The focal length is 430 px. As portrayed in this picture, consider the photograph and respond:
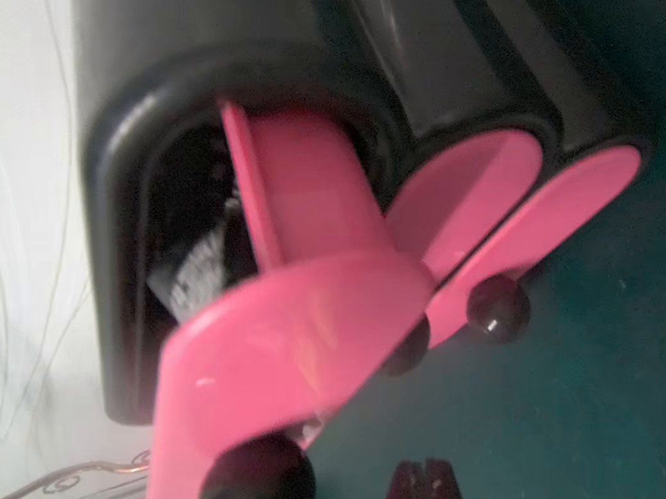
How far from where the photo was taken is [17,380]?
58.7 cm

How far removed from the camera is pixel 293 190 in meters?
0.09

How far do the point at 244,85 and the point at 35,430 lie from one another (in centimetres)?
74.0

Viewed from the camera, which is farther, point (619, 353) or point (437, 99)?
point (619, 353)

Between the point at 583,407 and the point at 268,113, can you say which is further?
the point at 583,407

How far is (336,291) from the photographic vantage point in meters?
0.08

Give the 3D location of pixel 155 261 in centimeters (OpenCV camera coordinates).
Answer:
(-4.4, 0.3, 12.0)

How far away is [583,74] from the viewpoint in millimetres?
136

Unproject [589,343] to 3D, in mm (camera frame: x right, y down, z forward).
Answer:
(121, 42, 185)

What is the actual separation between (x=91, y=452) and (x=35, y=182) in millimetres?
506

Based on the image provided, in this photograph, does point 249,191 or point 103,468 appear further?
point 103,468

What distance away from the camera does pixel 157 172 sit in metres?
0.10

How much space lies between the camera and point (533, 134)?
11.3 centimetres

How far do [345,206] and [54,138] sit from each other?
1.310ft

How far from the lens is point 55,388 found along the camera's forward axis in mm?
623

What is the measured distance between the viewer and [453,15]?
12.3 cm

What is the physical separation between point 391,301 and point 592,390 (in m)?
0.15
